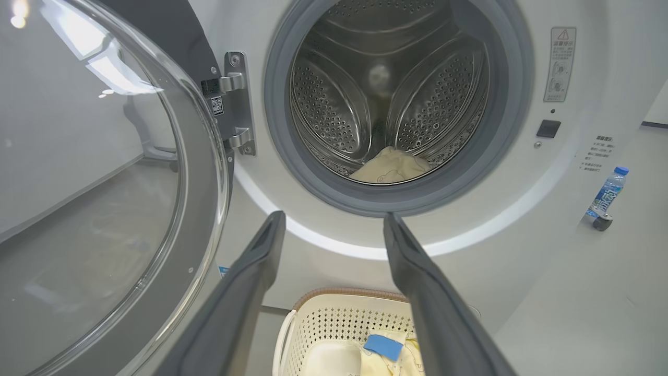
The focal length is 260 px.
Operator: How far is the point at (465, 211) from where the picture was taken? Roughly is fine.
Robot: around 38 cm
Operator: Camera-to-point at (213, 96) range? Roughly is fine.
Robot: around 29 cm
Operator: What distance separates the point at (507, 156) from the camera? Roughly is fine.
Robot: around 33 cm
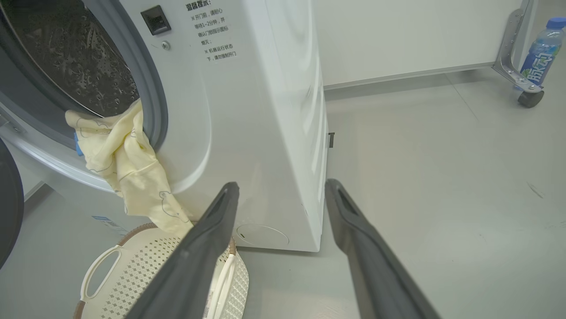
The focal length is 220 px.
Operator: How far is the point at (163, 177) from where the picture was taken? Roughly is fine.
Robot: around 34 cm
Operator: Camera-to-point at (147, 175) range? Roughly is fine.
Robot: around 33 cm
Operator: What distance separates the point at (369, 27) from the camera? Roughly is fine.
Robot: around 62 cm
